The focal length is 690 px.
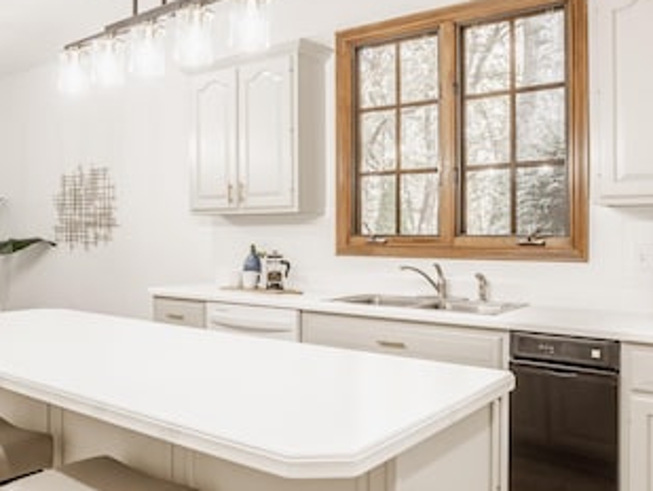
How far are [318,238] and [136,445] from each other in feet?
8.50

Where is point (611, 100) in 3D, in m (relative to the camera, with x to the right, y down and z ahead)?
(1.13, -0.58, 3.12)

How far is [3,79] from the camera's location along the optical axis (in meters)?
6.33

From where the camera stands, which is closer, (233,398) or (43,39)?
(233,398)

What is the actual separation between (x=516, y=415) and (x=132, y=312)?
319cm

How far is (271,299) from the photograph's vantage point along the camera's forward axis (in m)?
3.72

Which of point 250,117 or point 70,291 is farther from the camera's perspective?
point 70,291

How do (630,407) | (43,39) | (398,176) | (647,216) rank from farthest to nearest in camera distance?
(43,39)
(398,176)
(647,216)
(630,407)

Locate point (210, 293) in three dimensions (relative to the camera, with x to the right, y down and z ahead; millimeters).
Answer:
(-693, 282, 4058)

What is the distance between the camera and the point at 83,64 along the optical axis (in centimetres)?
253

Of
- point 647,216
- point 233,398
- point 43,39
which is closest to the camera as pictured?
point 233,398

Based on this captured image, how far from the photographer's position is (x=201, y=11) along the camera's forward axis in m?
2.21

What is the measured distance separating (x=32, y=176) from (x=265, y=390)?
518cm

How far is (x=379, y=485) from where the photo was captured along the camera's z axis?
1.43 metres

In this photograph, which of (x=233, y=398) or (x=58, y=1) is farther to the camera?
(x=58, y=1)

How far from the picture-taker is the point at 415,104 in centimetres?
398

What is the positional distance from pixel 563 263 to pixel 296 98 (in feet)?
5.36

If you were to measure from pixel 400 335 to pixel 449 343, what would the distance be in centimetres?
23

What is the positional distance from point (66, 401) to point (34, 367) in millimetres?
295

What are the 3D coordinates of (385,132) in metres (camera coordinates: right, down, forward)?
(0.31, -0.64, 4.10)

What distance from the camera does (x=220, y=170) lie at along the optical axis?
425 cm

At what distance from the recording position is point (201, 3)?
2.21 meters

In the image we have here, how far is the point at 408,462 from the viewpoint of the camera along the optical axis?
1487mm
